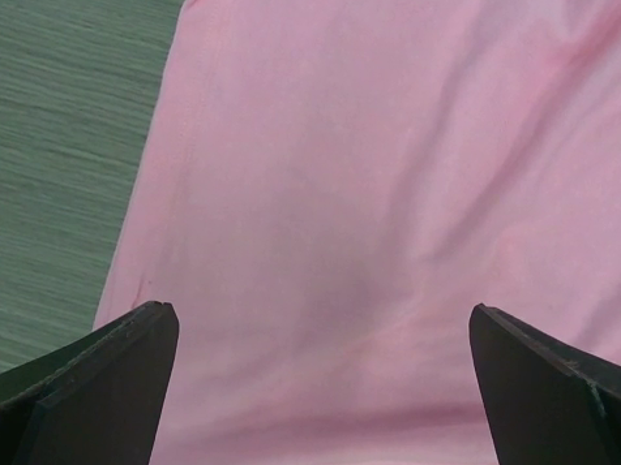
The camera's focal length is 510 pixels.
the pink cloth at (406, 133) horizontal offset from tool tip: 4 cm right.
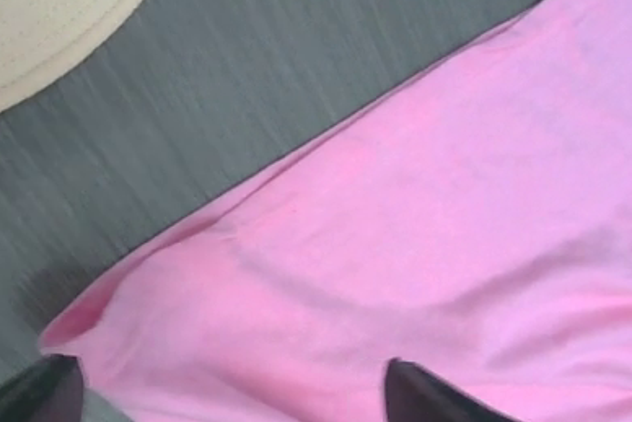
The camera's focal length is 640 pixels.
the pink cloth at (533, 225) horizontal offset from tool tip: 17 cm right.
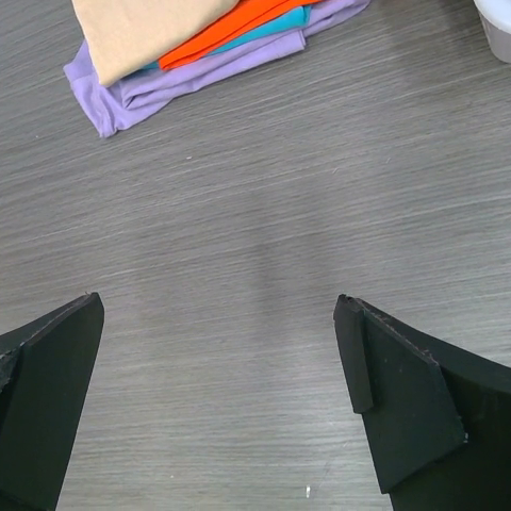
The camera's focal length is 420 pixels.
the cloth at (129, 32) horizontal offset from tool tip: 8 cm left.
